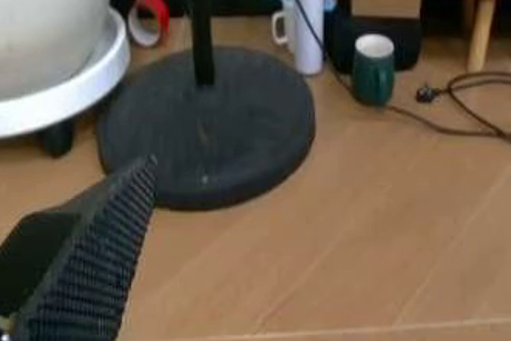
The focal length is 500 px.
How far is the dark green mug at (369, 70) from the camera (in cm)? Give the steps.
Actual size ≈ 8.6 cm
Opposite edges: (352, 70), (394, 70)
Size in pixels = 394 - 352 = 42 px
Distance from the camera = focal length · actual size / size in pixels = 500 · 8.6 / 42 = 102.4 cm
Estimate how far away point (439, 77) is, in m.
1.15
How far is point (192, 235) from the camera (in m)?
0.81
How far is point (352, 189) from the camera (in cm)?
88.7
